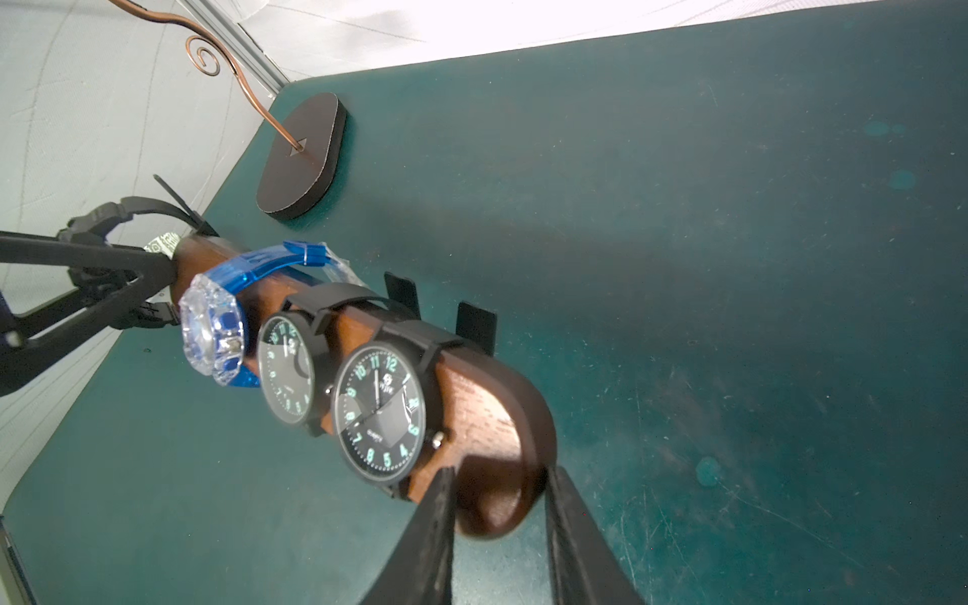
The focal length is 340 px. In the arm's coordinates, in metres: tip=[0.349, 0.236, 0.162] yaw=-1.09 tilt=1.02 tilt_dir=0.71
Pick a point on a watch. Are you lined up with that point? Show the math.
Watch: at (217, 335)
Where the gripper would land, going straight down: (496, 487)
Offset right in the picture ≈ -0.117 m
Offset up in the picture ≈ 0.052 m
Picture right, in the arm's axes = (cos(yaw), sin(yaw)) = (cos(-1.09), sin(-1.09)) = (0.462, -0.887)
Picture up, in the arm's axes = (-sin(yaw), cos(yaw)) = (0.887, 0.462)
Move = offset right × picture right + offset up × picture up = -0.117 × (0.462, -0.887) + 0.052 × (0.887, 0.462) = (-0.008, 0.128) m
New position = tip + move = (0.349, 0.236) + (-0.008, 0.128) = (0.341, 0.364) m
Distance to move = √((-0.008)² + 0.128²) = 0.128 m
Lined up (within 0.02 m)? 0.128 ≥ 0.02, so no
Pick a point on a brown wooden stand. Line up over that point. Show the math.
Brown wooden stand: at (499, 446)
Where the gripper would land, going straight down: (496, 487)
Offset right in the picture ≈ 0.004 m
Offset up in the picture ≈ 0.009 m
Picture right, in the arm's axes = (cos(yaw), sin(yaw)) = (cos(-1.09), sin(-1.09)) = (0.462, -0.887)
Picture up, in the arm's axes = (-sin(yaw), cos(yaw)) = (0.887, 0.462)
Move = offset right × picture right + offset up × picture up = 0.004 × (0.462, -0.887) + 0.009 × (0.887, 0.462) = (0.010, 0.001) m
New position = tip + move = (0.349, 0.236) + (0.010, 0.001) = (0.359, 0.237) m
Distance to move = √(0.010² + 0.001²) = 0.010 m
Already lined up (within 0.02 m)? 0.010 < 0.02, so yes
